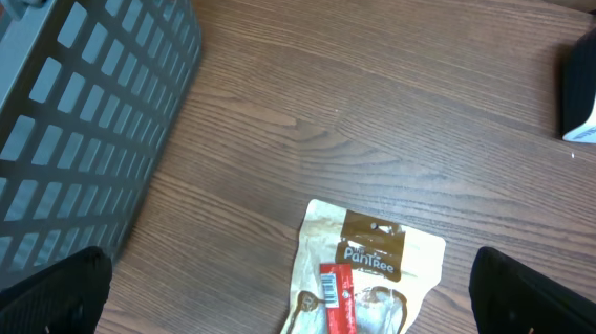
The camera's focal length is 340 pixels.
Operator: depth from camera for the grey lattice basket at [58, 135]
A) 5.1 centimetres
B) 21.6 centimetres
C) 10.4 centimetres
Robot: B)
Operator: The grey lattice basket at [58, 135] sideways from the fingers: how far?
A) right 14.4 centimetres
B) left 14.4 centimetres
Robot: B)
